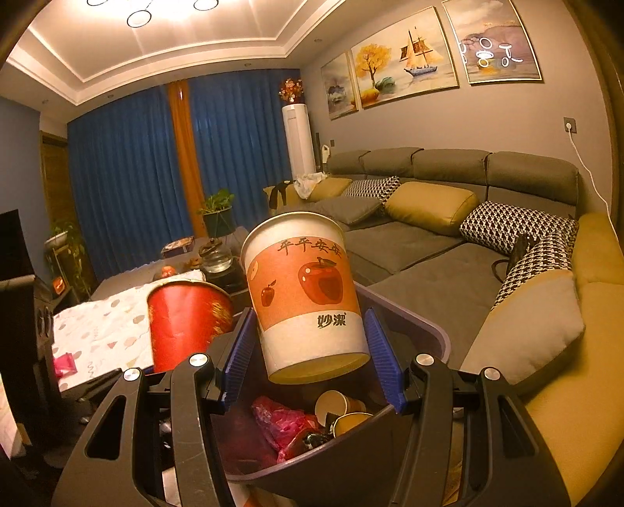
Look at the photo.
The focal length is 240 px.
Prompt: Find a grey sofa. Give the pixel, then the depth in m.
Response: (429, 234), 1.3 meters

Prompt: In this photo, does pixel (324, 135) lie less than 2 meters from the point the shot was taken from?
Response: No.

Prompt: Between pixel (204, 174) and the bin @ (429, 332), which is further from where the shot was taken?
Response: Pixel (204, 174).

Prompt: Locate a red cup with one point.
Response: (183, 324)

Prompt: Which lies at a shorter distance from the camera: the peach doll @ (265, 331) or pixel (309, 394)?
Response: Not visible.

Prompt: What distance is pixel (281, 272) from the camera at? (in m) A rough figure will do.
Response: Roughly 0.1 meters.

